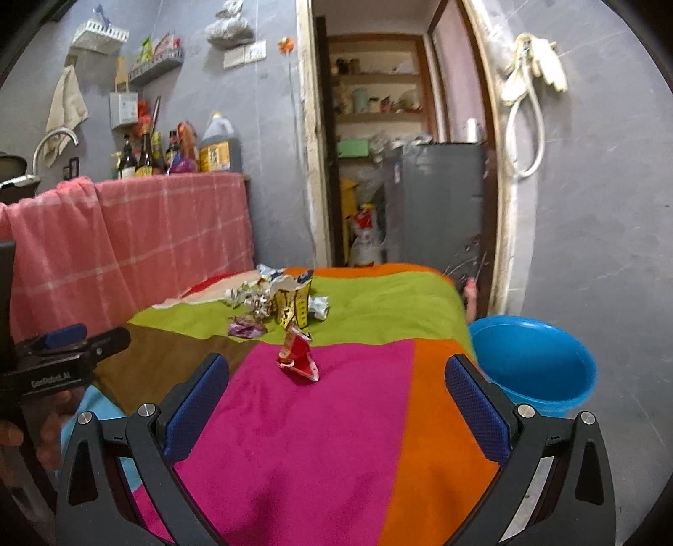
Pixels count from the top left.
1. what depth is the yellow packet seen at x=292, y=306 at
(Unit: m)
0.327
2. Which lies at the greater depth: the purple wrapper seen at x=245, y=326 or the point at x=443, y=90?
point at x=443, y=90
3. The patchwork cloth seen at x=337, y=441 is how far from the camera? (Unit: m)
0.160
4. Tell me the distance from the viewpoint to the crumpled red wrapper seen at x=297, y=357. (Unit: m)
0.237
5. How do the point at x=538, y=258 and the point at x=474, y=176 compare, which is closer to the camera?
point at x=538, y=258
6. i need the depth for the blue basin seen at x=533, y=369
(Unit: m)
0.397
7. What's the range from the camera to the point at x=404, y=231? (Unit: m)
1.216
